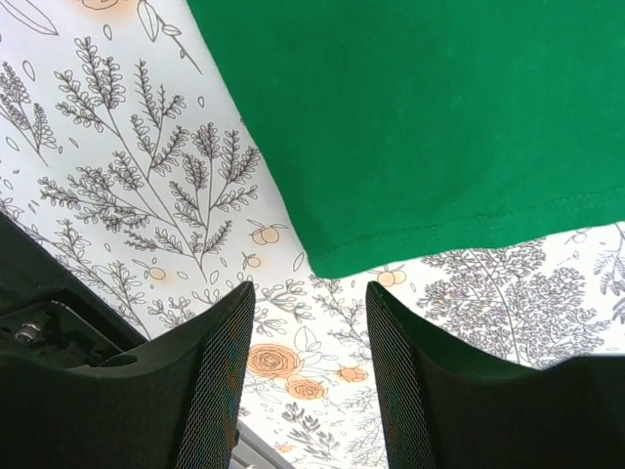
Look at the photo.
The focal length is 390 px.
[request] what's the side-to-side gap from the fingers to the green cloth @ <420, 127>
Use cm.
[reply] Right: 4.3 cm.
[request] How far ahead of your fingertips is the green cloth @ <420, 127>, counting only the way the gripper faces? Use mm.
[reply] 48 mm.
